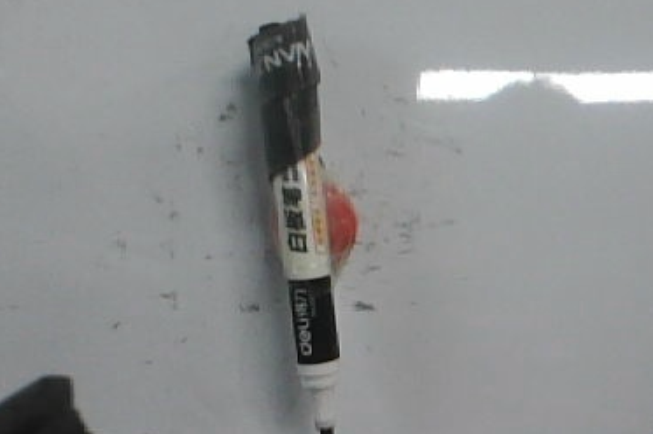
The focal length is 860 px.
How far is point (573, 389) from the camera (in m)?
0.310
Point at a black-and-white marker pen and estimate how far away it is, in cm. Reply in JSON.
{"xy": [284, 63], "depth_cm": 26.4}
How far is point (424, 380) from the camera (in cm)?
30.7
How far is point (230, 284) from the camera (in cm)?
30.1
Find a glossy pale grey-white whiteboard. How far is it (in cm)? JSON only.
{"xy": [46, 207], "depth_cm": 29.5}
